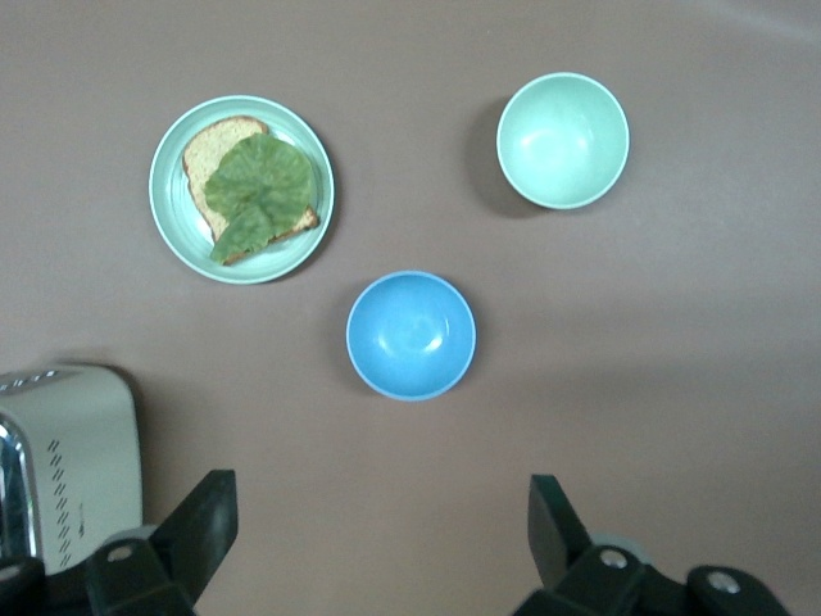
The true width of the green bowl at column 562, row 137 is 13.3 cm.
The 3D distance between the green bowl at column 562, row 137 and the lettuce at column 261, row 186 comes to 33.2 cm.
The estimated width of the blue bowl at column 412, row 326 is 13.5 cm.
Seen from the camera, the lettuce at column 261, row 186 lies at a depth of 52.9 cm.
